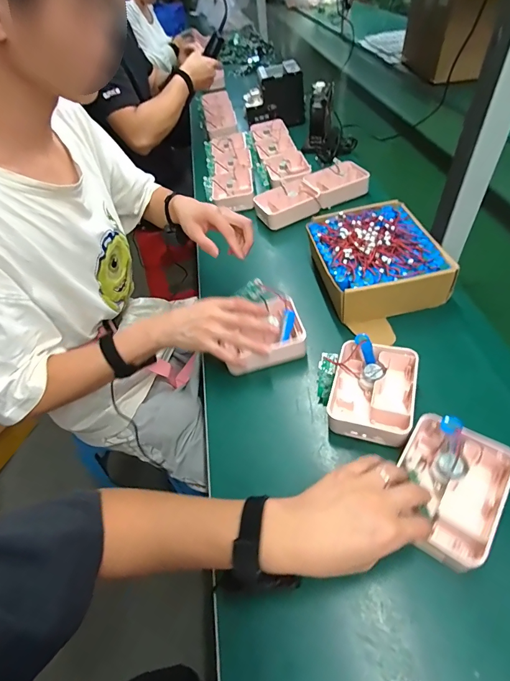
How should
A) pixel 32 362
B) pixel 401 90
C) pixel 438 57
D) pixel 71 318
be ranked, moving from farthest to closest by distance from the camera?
pixel 401 90 > pixel 438 57 > pixel 71 318 > pixel 32 362

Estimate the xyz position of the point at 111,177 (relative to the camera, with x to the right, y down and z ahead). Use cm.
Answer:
(-27.8, -31.4, 69.8)

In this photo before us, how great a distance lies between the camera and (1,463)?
3.930 feet

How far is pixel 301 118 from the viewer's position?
1.105 m

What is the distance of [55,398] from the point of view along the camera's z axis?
519mm

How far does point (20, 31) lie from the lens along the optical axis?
375mm

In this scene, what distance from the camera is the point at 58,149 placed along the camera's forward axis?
20.71 inches

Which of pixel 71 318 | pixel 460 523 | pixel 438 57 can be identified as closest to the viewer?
pixel 460 523

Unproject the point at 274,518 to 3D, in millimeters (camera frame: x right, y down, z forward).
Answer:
(17, 158, 320)

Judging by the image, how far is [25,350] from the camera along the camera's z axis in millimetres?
502

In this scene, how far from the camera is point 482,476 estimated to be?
39.1 cm

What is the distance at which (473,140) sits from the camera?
0.458 meters

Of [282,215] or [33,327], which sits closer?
[33,327]

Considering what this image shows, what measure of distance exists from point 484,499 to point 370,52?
191.1 cm

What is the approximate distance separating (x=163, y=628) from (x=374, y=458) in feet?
4.232

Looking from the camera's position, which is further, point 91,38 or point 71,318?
point 71,318

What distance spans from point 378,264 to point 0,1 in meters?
0.525

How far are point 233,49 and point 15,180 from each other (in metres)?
1.790

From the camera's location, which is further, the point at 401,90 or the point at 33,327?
the point at 401,90

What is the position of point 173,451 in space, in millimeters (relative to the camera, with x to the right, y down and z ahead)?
(-151, 206, 672)

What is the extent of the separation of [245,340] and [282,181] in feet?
1.619

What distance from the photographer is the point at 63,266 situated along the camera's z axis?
55.4cm

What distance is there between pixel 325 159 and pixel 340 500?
88.5cm
